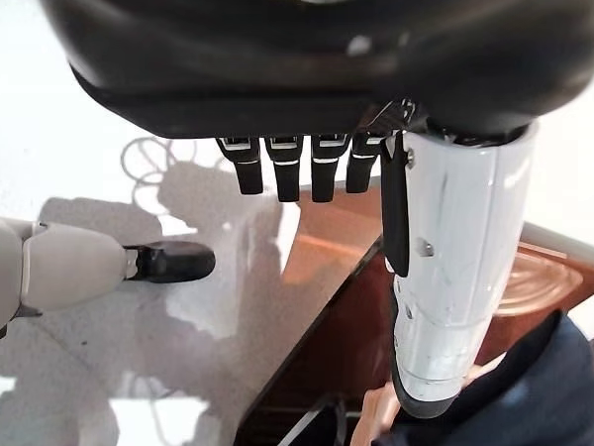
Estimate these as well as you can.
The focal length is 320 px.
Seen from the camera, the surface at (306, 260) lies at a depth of 0.55 meters.
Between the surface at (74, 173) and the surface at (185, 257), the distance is 0.20 meters.
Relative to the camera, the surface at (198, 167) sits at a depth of 0.51 meters.
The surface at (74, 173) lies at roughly 0.46 meters from the camera.
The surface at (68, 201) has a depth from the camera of 0.46 meters.
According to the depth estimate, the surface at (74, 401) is 0.43 meters from the camera.
